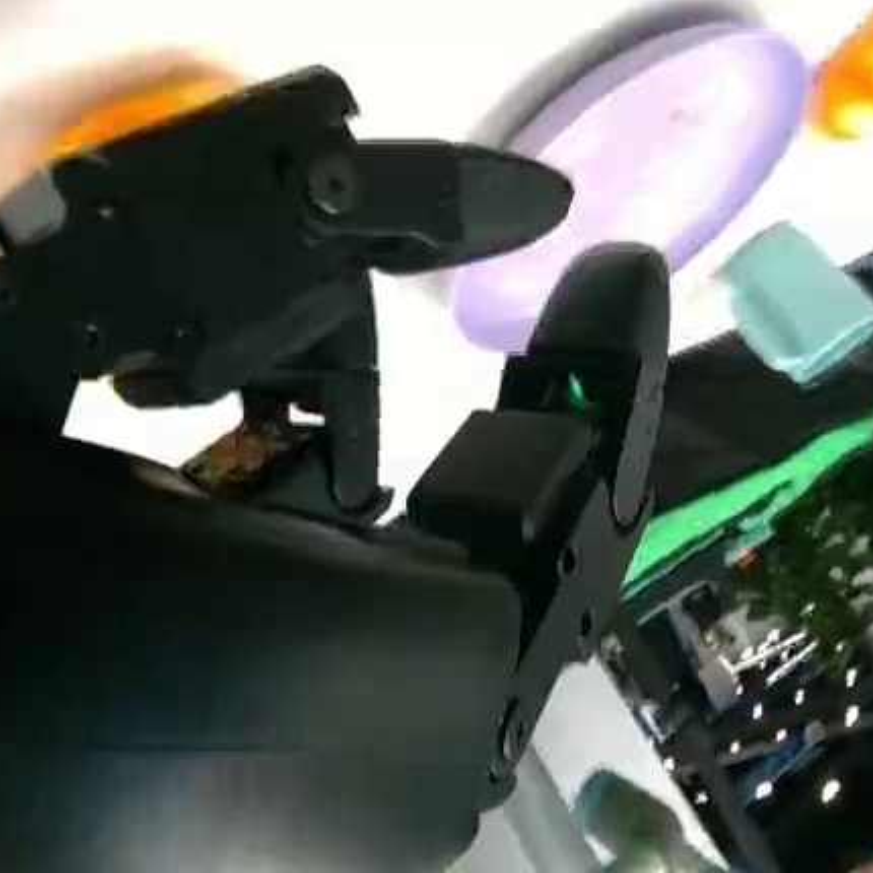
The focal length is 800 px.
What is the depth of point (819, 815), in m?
4.873
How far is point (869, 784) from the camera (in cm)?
473.3
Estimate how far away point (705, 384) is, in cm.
105.9
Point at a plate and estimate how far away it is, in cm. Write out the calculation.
Location: (668, 130)
Edge pixels: (457, 327), (779, 35)
Span in the image = sqrt((779 - 457)^2 + (327 - 35)^2) = 435 px
Real span ≈ 18.1 cm
Distance from the camera = focal length * real span / span in the image = 800 * 18.1 / 435 = 33.3 cm
